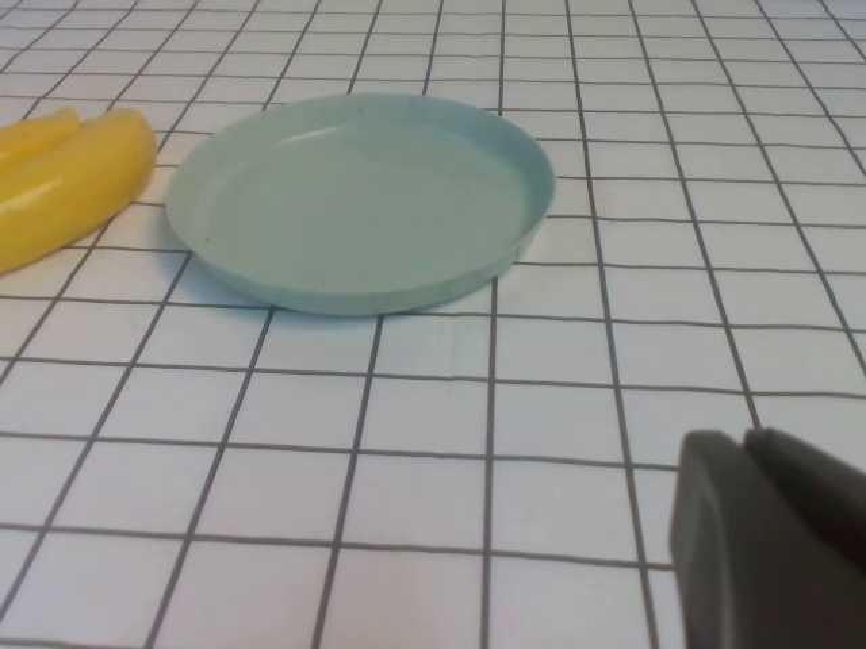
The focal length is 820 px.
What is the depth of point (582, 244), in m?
0.402
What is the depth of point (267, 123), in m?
0.464
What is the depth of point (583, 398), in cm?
32.4
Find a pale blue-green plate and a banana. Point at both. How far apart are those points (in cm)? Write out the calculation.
Pale blue-green plate: pixel (347, 203), depth ≈ 42.6 cm
Banana: pixel (64, 192), depth ≈ 38.5 cm
Gap in the image plane ≈ 12.7 cm
Depth gap = 42.6 - 38.5 = 4.1 cm
Total distance = √(gap in the image plane² + depth gap²) = √(12.7² + 4.1²) = 13.3 cm
